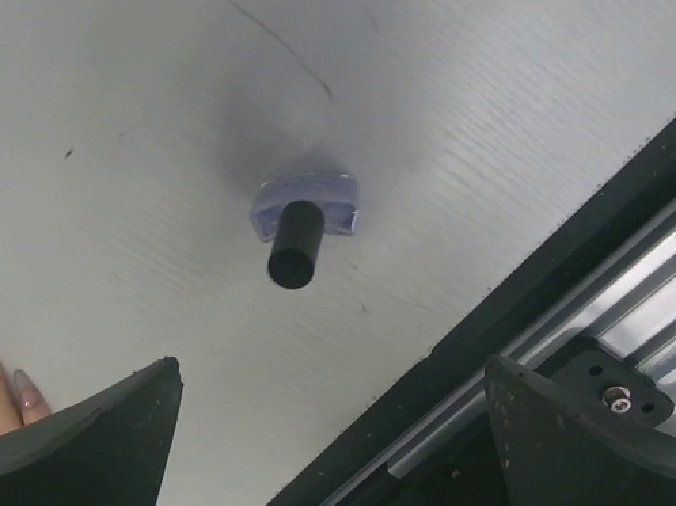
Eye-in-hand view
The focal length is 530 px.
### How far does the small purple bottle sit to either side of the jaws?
About 0.011 metres to the left.

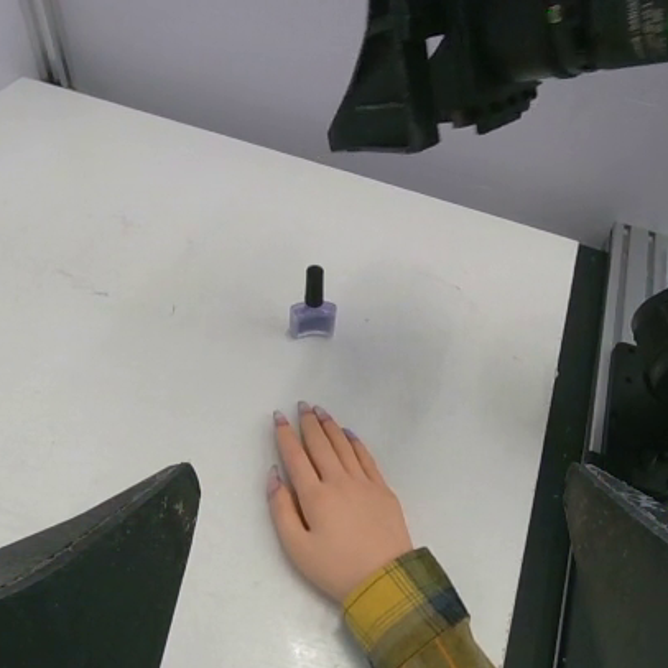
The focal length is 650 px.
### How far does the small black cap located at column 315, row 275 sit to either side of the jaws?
About 0.058 metres to the left.

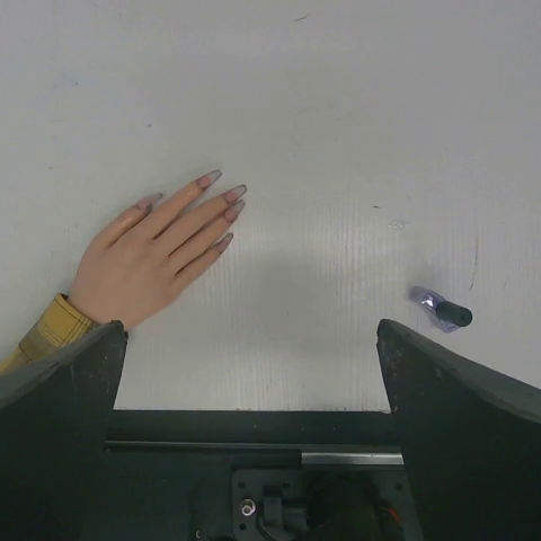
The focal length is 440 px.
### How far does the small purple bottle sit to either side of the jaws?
About 0.157 metres to the right.

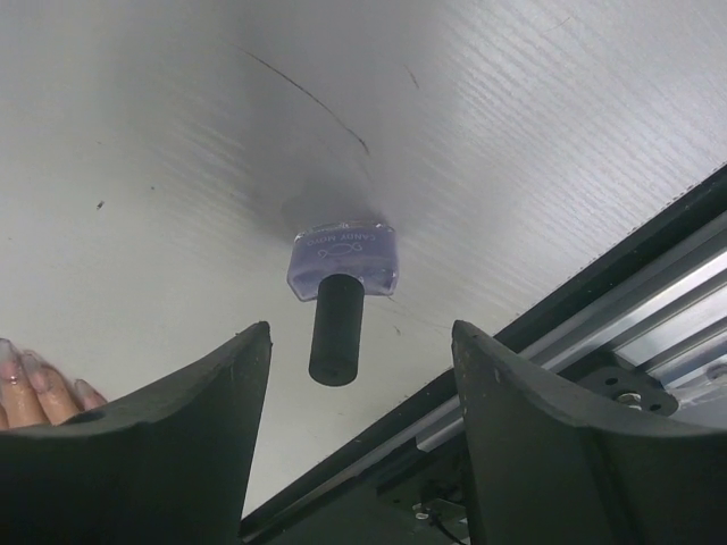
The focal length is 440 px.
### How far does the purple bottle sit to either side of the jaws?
About 0.002 metres to the left.

